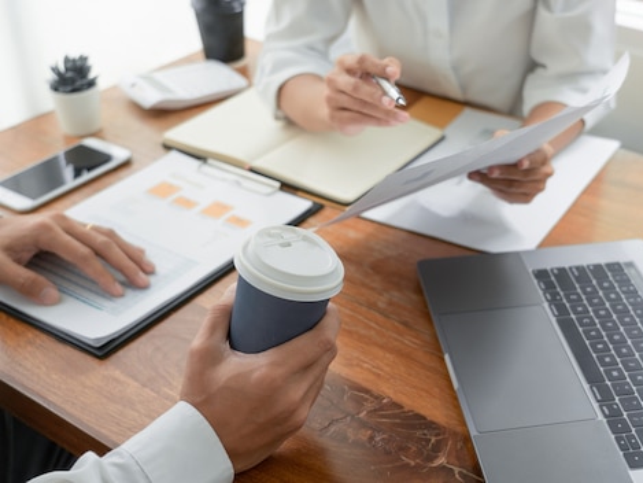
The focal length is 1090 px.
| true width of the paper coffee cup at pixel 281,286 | 8.1cm |
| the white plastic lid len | 8.0cm |
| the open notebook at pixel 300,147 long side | 32.4cm |
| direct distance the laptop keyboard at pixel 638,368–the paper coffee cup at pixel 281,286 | 36.1cm |
